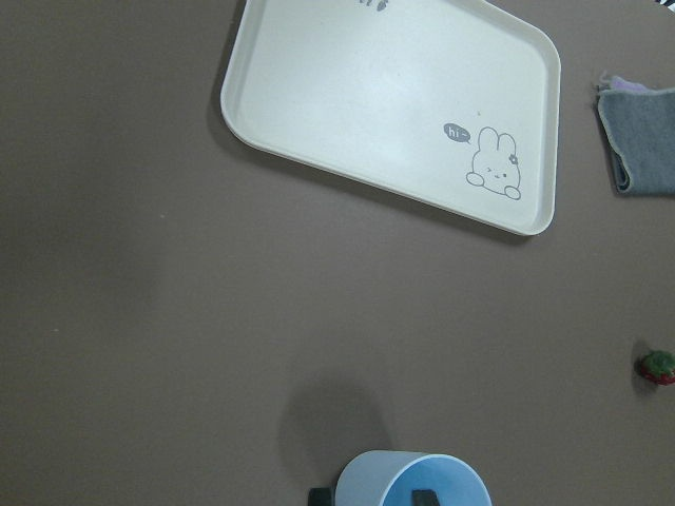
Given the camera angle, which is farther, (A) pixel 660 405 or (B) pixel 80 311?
(A) pixel 660 405

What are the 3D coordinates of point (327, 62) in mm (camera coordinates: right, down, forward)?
(-9, -158, 400)

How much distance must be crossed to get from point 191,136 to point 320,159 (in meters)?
0.10

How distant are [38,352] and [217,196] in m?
0.15

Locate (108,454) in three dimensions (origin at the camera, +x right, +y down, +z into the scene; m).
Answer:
(-0.135, 0.117, 0.287)

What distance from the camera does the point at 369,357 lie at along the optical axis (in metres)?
0.36

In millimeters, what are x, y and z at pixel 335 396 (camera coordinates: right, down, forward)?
(-1, 100, 346)

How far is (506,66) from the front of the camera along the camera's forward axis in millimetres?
477

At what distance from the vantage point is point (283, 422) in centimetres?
32.9

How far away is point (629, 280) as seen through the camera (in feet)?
1.58

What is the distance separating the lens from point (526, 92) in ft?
1.58

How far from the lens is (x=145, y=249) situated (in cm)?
31.9

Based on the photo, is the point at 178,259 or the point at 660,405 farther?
the point at 660,405

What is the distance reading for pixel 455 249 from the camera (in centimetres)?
41.1

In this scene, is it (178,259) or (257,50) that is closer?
(178,259)

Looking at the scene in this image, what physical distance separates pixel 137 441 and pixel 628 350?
1.405ft

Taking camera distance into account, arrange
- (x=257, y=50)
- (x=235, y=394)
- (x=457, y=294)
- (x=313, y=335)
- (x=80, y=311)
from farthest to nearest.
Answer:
(x=457, y=294) → (x=257, y=50) → (x=313, y=335) → (x=235, y=394) → (x=80, y=311)

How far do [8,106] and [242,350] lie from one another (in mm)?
213

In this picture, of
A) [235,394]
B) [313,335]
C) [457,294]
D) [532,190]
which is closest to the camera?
[235,394]

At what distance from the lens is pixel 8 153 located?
0.30 m

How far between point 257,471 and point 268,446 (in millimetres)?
16

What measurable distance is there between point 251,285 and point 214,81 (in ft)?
0.50

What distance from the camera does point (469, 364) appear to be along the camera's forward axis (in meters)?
0.39
